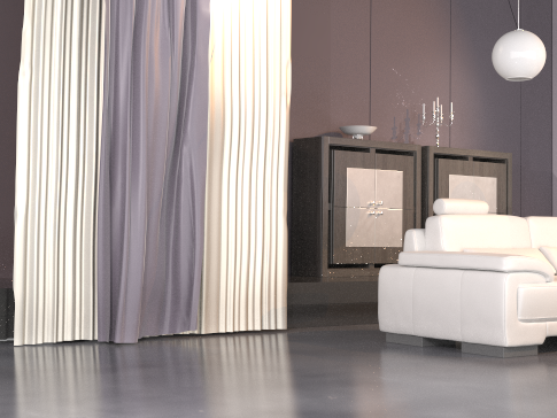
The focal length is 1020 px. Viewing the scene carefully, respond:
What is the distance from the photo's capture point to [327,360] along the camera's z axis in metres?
5.13

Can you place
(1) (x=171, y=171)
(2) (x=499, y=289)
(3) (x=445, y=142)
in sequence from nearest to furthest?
1. (2) (x=499, y=289)
2. (1) (x=171, y=171)
3. (3) (x=445, y=142)

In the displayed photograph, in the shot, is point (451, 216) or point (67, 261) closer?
point (67, 261)

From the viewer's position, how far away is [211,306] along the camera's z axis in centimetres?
619

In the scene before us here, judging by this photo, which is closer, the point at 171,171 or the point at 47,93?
the point at 47,93

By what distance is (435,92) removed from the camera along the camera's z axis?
918cm

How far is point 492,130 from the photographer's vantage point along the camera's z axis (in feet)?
31.7

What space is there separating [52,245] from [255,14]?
2.03 m

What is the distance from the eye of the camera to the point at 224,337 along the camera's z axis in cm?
612

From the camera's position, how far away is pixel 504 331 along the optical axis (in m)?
5.37

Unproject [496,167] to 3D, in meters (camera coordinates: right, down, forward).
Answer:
(1.91, -0.37, 9.05)

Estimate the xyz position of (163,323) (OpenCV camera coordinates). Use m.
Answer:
(-0.67, 0.67, 5.94)

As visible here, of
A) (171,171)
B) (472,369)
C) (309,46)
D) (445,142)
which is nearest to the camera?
(472,369)

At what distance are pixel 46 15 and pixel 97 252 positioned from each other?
4.37 feet

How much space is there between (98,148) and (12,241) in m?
1.28

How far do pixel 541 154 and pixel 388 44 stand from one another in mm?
2259

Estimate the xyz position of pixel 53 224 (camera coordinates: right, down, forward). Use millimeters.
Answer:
(-1235, 85, 5519)

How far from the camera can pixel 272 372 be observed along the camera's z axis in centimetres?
461

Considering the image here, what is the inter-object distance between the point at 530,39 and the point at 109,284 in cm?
279

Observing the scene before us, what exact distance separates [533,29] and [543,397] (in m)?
6.64

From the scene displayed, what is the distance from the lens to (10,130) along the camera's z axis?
21.6 ft

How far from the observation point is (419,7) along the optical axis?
906 centimetres
